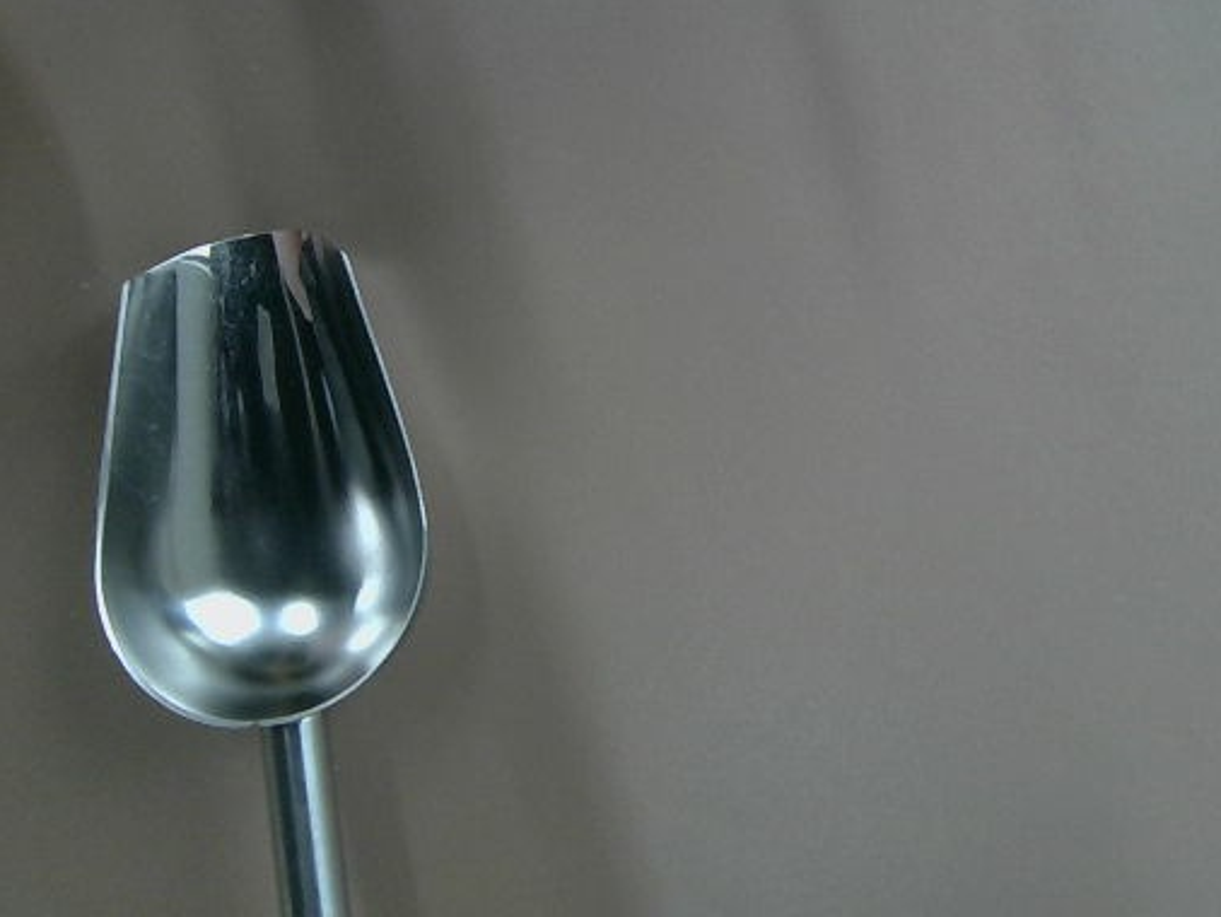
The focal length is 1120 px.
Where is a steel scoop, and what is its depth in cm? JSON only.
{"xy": [261, 517], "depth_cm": 33.6}
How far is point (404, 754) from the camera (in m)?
0.371
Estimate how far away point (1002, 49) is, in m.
0.365
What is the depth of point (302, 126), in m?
0.365
